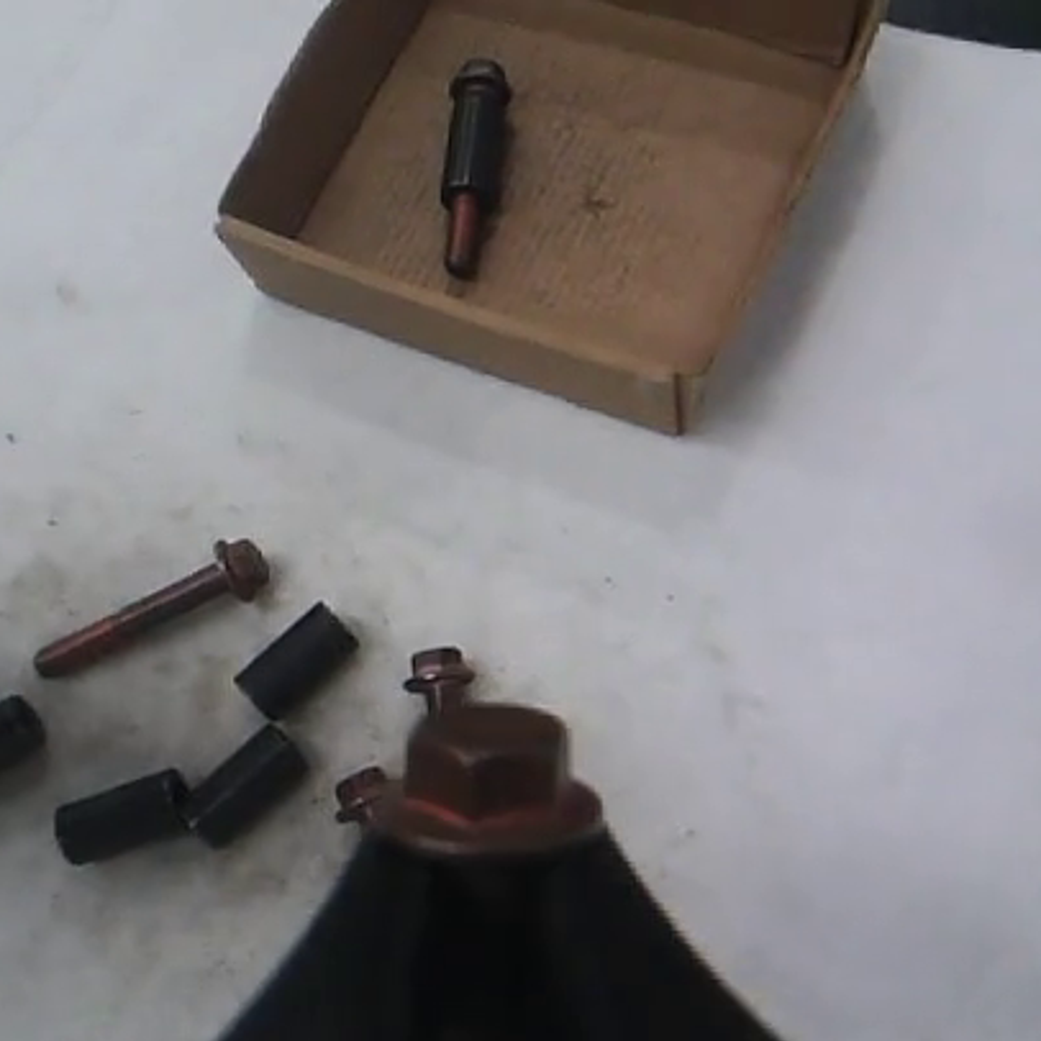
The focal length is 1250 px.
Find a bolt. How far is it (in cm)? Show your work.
Position in the image: (237, 575)
Opposite edges: (58, 676), (261, 555)
Size in the image = √((261 - 58)² + (676 - 555)²) = 236 px
Physical size ≈ 7.2 cm
Depth = focal length · physical size / size in the image = 1250 · 7.2 / 236 = 38.1 cm
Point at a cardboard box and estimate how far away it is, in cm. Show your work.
Position in the image: (670, 121)
Opposite edges: (298, 52), (782, 220)
Size in the image = √((782 - 298)² + (220 - 52)²) = 512 px
Physical size ≈ 16.1 cm
Depth = focal length · physical size / size in the image = 1250 · 16.1 / 512 = 39.3 cm
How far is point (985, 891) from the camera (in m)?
0.32
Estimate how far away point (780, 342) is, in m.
0.38
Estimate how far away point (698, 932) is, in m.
0.33
